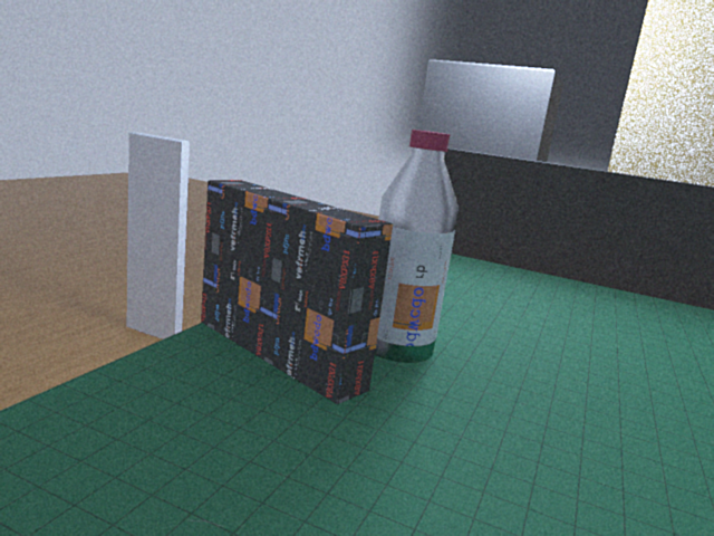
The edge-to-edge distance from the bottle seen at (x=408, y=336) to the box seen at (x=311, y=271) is 2 in.
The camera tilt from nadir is 74 deg.
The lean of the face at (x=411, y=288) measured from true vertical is 0 deg.
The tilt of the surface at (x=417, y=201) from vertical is 26 deg.
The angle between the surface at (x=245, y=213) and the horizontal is 90 deg.
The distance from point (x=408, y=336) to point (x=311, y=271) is 4 in.
